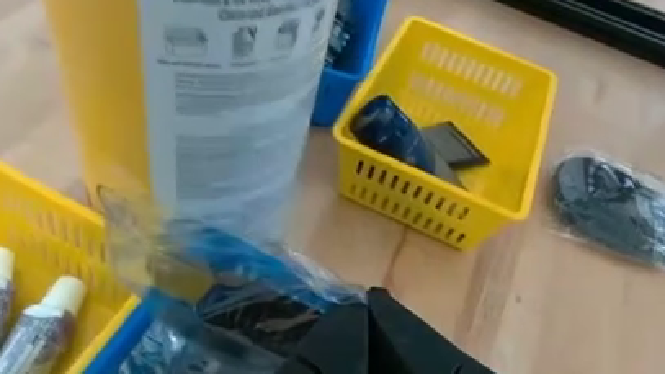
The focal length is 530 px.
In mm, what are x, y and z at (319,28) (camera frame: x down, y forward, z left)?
(-54, 184, 5)

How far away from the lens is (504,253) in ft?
1.106

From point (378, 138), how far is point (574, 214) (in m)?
0.168

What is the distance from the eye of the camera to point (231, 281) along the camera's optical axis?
214 millimetres

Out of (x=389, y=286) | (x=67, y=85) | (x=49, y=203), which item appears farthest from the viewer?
(x=389, y=286)

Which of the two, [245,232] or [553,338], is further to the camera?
[553,338]

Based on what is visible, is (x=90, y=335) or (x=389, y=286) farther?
(x=389, y=286)

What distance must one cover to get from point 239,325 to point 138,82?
0.322 ft

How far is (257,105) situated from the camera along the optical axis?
187mm

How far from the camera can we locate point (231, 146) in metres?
0.196

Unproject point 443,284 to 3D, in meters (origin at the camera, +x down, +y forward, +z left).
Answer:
(0.058, 0.312, -0.065)

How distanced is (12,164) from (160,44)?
200mm

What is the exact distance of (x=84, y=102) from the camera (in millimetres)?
193

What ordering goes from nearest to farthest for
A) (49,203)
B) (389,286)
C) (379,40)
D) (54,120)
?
(49,203)
(389,286)
(54,120)
(379,40)

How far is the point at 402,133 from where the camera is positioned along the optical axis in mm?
293

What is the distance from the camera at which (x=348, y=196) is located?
0.332 m

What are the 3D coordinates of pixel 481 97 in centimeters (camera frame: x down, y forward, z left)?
(-6.5, 39.7, -10.9)

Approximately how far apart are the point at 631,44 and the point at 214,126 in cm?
49.3

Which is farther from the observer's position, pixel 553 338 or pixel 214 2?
pixel 553 338

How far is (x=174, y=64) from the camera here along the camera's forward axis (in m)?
0.164

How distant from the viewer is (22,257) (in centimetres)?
25.8

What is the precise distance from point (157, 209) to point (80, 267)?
0.199 ft

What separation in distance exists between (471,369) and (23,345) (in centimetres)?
20.6
